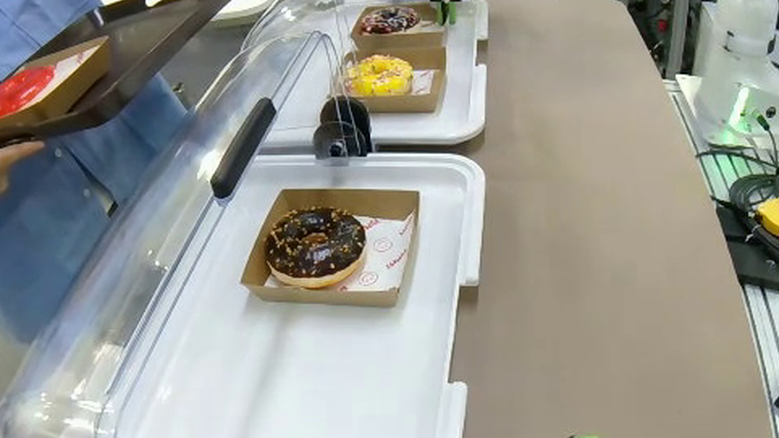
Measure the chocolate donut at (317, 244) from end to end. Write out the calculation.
Actual span ≈ 9.0 cm
Edge pixels: (265, 248), (364, 248)
Span in pixels = 364 - 265 = 99 px
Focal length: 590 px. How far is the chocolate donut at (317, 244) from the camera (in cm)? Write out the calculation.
Distance = focal length × actual span / span in pixels = 590 × 9.0 / 99 = 53.6 cm
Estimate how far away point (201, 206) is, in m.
0.320
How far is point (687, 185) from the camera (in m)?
0.557
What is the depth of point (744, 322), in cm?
43.3
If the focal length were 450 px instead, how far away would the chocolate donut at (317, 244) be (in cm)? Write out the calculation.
Distance = focal length × actual span / span in pixels = 450 × 9.0 / 99 = 40.9 cm
